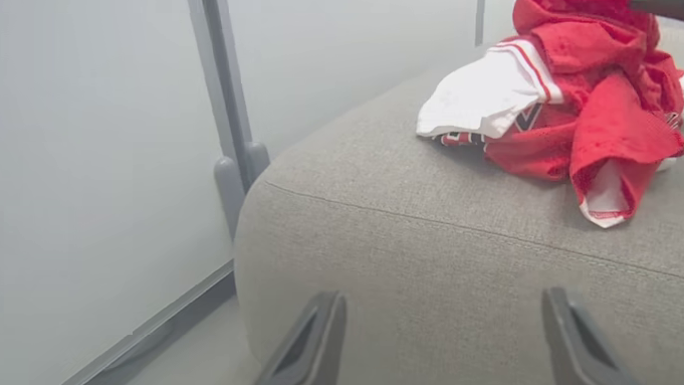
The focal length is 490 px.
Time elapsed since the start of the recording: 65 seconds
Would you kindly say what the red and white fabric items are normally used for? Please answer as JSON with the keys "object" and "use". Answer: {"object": "clothing", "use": "wearing"}
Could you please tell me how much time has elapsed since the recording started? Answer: 65 seconds have elapsed since the recording started.
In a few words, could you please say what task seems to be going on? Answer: Picking up clothes
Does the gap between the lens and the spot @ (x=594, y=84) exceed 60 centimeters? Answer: no
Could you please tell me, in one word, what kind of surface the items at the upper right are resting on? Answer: Sofa
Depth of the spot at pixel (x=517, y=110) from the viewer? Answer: About 35.0 centimeters.
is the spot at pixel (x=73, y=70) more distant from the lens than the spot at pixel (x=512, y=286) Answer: yes
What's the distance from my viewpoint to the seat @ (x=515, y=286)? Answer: Maybe 33.6 centimeters.
